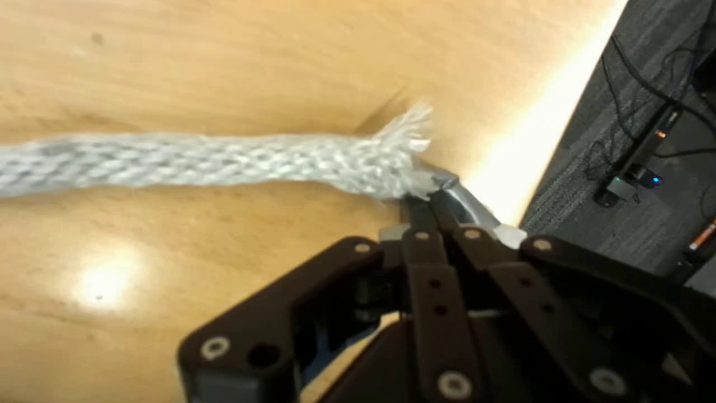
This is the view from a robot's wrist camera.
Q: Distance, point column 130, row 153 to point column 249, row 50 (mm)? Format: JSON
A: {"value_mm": 58}
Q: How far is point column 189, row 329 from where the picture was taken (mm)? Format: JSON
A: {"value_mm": 182}
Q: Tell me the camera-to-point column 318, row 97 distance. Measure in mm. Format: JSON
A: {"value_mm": 165}
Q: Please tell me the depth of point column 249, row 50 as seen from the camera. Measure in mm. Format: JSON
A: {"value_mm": 156}
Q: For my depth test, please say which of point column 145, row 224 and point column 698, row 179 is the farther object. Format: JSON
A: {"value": "point column 698, row 179"}
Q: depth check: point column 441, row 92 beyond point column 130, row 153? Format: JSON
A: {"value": true}
